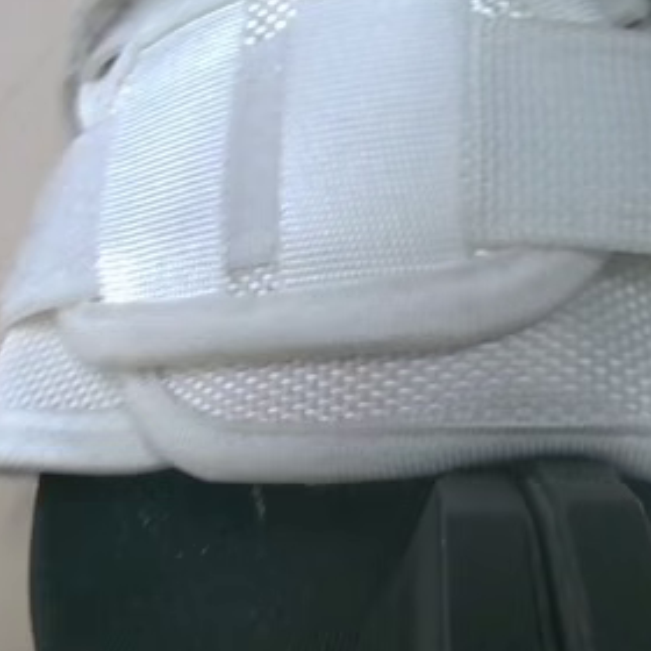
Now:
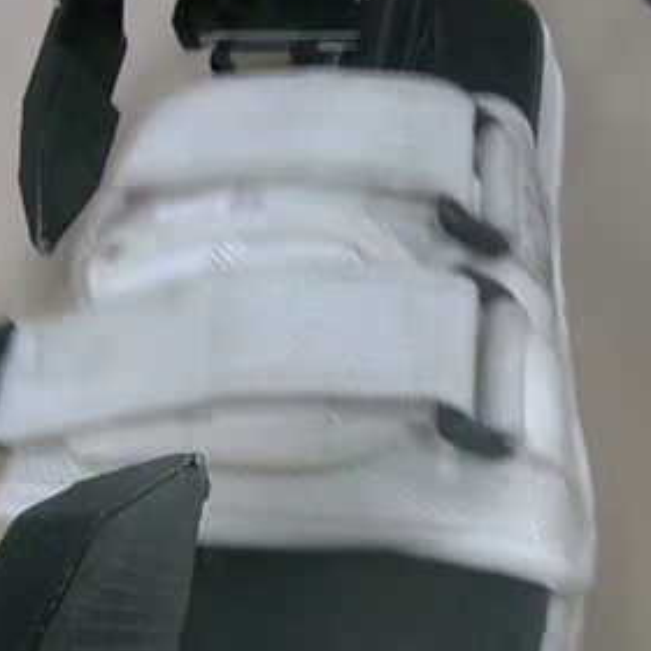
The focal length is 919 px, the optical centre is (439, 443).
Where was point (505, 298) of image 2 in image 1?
moved
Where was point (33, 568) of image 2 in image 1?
on the gripper
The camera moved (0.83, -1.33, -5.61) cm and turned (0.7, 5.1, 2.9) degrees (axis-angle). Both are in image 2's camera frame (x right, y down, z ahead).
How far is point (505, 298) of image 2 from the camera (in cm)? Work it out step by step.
Match in image 1: it moved, so can't triangulate
Depth ≈ 16.8 cm
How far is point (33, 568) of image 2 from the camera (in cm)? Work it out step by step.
Match in image 1: it moves with the camera, so can't triangulate
Depth ≈ 6.8 cm
